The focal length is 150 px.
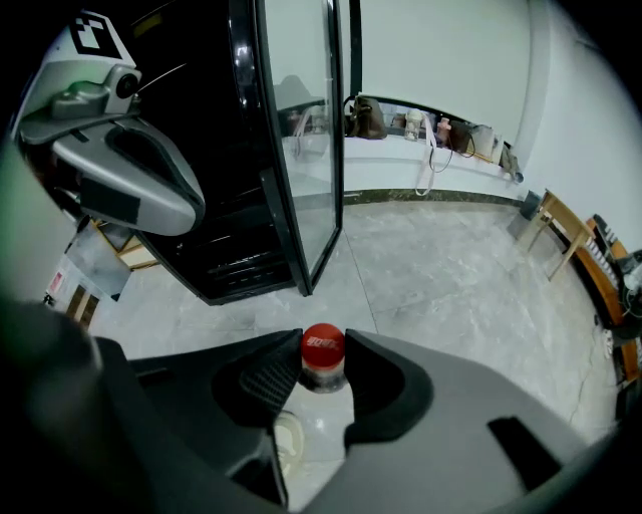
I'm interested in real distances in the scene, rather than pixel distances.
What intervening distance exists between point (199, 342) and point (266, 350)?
0.63 meters

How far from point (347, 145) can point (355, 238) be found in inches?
19.30

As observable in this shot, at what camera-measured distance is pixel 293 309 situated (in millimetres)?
511

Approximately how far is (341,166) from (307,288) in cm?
45.6

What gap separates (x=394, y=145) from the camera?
2.232ft

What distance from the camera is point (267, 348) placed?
0.219 feet

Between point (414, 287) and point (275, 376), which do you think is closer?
point (275, 376)

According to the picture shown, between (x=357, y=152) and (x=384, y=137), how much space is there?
0.16 meters

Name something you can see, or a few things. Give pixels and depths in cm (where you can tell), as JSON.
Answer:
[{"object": "soda bottle", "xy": [322, 345], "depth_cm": 9.5}, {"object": "shoe", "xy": [285, 442]}]

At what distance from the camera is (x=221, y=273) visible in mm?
465

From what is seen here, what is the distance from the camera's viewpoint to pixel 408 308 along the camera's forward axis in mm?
480

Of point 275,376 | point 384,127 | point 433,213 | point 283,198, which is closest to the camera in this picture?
point 275,376

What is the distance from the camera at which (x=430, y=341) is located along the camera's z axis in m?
0.39

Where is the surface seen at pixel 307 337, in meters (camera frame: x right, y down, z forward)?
(-0.011, 0.058, 0.098)

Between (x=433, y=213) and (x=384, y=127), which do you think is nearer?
(x=384, y=127)

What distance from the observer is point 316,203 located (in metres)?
0.44

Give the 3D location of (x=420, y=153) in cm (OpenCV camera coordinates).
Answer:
(58.1, -61.0, 70.1)

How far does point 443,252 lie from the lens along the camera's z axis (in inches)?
25.14
